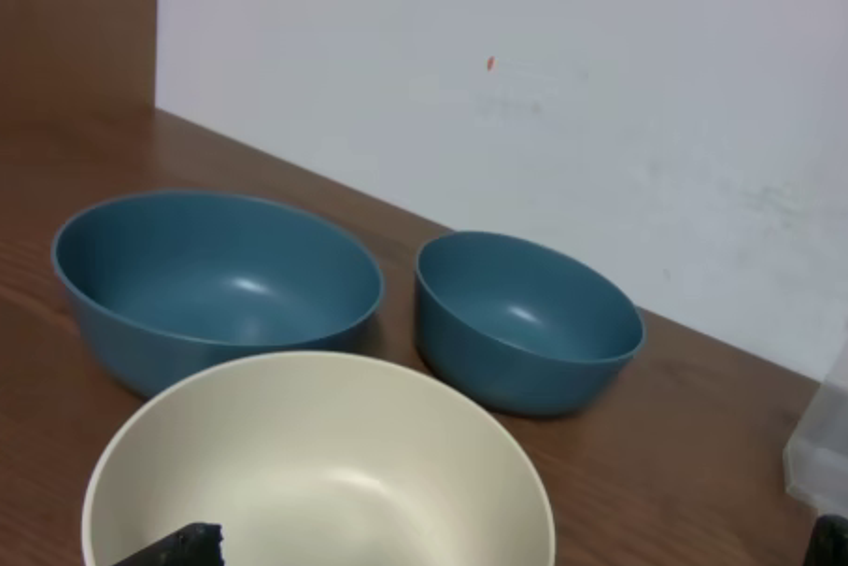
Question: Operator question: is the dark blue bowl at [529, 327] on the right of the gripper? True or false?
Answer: True.

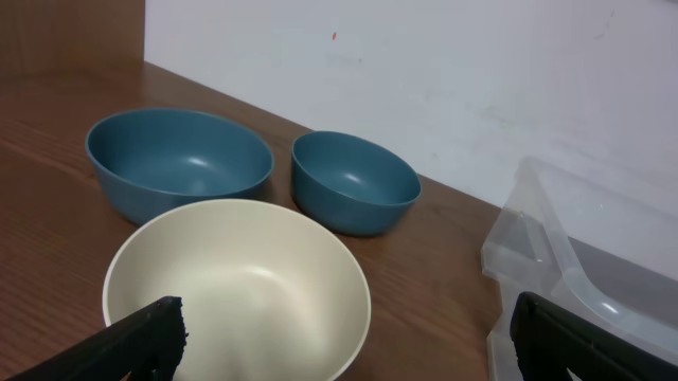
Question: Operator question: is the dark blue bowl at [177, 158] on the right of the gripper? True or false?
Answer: False.

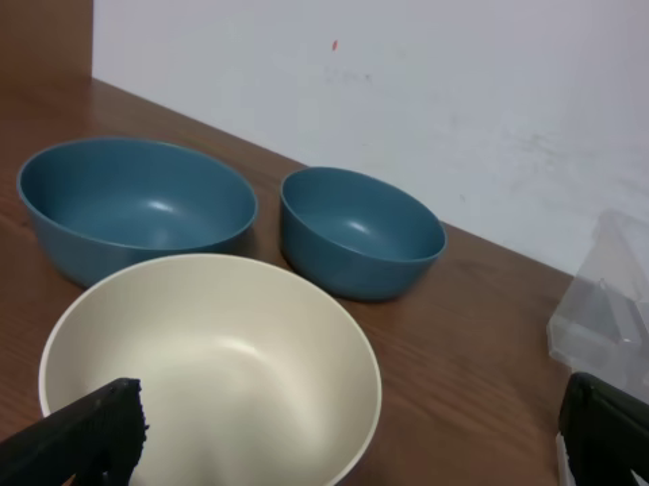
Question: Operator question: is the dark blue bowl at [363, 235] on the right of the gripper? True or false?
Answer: True.

